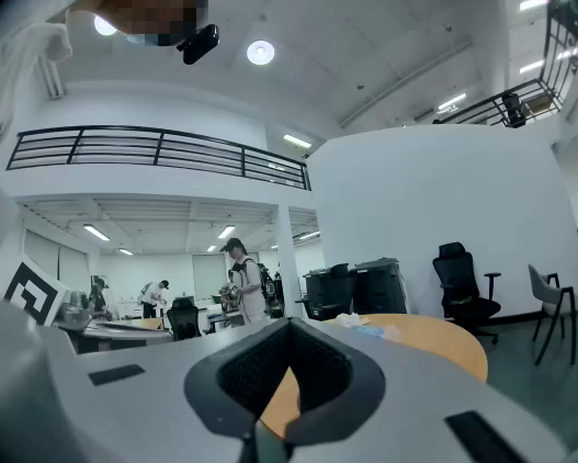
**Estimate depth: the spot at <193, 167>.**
8.1 feet.

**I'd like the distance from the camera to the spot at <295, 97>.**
14.4 feet.

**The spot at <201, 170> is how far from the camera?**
7.6 feet.

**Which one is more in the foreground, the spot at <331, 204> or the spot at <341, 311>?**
The spot at <341, 311>.

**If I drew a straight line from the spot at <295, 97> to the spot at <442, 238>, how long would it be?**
17.6 feet.

